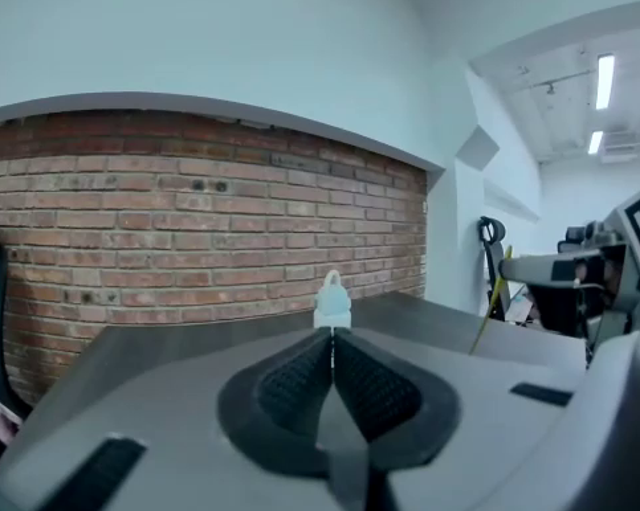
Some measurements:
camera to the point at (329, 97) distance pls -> It's roughly 56.2 centimetres from the lens.
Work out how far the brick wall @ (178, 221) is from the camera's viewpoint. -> It's about 53.9 centimetres away.
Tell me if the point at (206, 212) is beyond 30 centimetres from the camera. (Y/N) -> Y
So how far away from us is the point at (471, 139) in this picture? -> Its depth is about 77.8 centimetres.
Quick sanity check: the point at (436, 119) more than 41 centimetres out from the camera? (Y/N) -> Y
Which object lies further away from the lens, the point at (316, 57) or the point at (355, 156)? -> My answer is the point at (355, 156).
